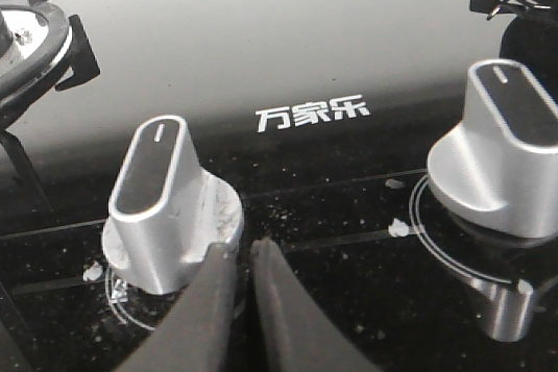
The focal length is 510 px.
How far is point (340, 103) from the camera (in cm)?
22.3
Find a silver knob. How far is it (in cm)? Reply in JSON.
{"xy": [171, 208], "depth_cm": 13.5}
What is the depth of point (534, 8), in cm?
25.8
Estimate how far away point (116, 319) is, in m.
0.154
